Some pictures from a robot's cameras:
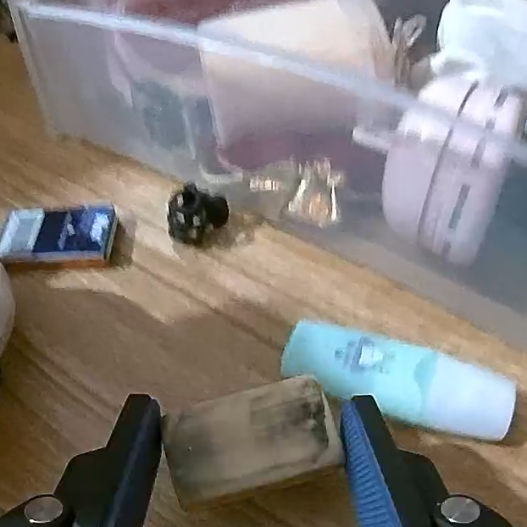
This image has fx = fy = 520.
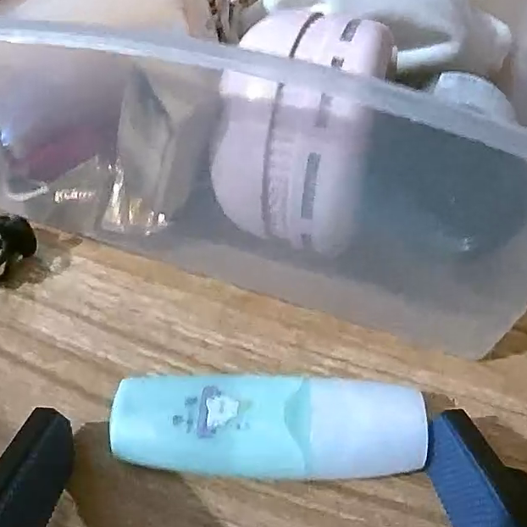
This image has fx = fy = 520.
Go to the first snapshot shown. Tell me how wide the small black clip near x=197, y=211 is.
0.8 in
